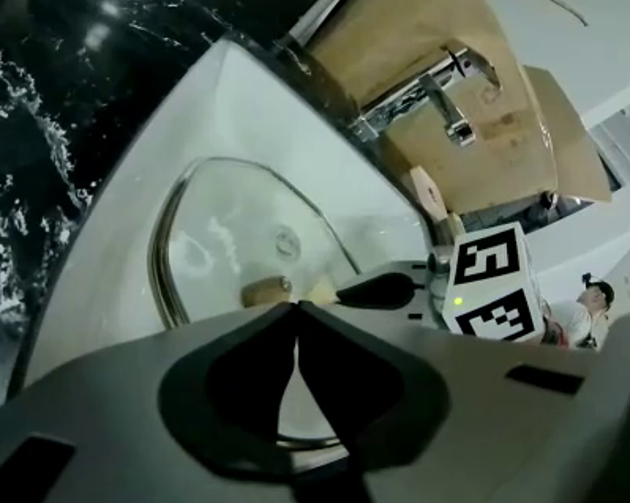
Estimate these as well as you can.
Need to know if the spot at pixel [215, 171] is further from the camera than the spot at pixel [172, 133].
Yes
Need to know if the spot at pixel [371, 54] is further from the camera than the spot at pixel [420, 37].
Yes
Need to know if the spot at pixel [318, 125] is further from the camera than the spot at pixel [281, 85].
Yes
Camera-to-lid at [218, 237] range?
Roughly 23.6 centimeters from the viewpoint.
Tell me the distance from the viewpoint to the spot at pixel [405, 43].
The camera is 23.6 centimeters from the spot at pixel [405, 43].
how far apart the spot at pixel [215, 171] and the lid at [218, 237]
Approximately 7.5 centimeters.
